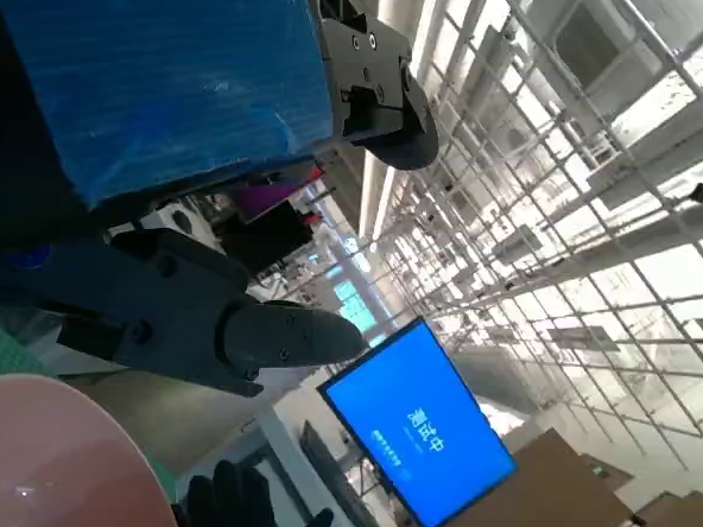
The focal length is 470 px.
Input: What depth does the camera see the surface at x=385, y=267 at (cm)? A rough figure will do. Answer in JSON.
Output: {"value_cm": 553}
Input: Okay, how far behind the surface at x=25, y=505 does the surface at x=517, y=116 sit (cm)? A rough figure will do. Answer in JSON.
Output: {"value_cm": 306}
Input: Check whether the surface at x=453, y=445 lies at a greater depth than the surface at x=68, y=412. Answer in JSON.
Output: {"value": true}
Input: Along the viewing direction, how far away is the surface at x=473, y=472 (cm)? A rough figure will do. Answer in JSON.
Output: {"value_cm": 127}
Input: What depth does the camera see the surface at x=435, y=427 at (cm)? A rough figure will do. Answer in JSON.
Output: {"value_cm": 125}
